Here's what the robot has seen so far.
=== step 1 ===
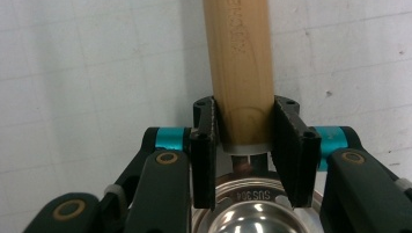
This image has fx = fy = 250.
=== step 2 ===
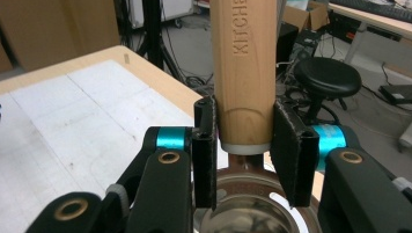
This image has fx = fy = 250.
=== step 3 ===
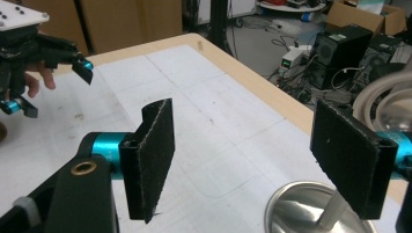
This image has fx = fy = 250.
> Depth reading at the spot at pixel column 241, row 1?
Approximately 94.1 inches.
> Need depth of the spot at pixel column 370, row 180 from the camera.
Approximately 2.7 inches.
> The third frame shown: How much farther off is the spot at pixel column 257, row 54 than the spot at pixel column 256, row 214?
Approximately 67.0 inches.
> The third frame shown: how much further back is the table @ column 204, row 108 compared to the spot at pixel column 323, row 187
Approximately 5.7 inches.
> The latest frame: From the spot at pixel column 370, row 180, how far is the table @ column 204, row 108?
Approximately 17.7 inches.
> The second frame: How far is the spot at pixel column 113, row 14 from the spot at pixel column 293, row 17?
Approximately 65.1 inches.
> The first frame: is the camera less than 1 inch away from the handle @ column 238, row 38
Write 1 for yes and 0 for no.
0
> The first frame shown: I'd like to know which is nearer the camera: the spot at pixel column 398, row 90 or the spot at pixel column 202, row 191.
The spot at pixel column 202, row 191.
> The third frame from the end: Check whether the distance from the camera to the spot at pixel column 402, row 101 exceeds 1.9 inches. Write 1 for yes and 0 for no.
1
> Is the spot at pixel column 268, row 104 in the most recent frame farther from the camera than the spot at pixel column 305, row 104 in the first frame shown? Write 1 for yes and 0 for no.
1
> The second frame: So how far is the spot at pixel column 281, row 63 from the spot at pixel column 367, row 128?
Approximately 26.9 inches.
